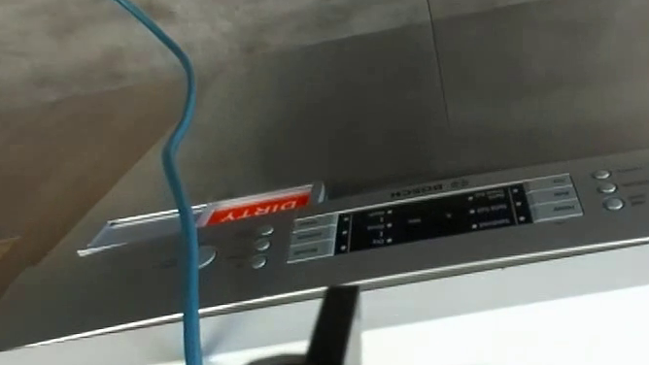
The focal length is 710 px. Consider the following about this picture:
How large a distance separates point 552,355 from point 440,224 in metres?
0.11

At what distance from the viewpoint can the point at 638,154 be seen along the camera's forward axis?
0.44 metres

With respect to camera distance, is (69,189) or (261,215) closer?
(261,215)

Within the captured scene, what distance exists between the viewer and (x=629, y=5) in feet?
3.07

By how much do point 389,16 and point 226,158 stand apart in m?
0.58

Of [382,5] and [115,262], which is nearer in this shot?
[115,262]

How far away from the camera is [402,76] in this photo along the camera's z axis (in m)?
0.86

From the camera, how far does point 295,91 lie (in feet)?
2.98

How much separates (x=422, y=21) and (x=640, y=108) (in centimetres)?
66.1

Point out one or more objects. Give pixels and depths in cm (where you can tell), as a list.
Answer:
- dark display [433,221]: 43.3 cm
- dishwasher [560,80]: 69.3 cm
- dark blue-green cable [168,162]

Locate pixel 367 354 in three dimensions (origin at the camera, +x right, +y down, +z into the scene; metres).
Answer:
(0.023, 0.090, 0.365)

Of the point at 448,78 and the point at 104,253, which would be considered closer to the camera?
the point at 104,253

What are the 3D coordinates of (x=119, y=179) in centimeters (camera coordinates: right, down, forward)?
(-20.3, -0.2, 75.2)

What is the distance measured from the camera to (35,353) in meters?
0.43

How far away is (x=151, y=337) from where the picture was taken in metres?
0.42

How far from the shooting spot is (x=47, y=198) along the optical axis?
0.76 metres

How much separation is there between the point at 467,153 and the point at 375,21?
0.68m

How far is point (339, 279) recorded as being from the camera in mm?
410
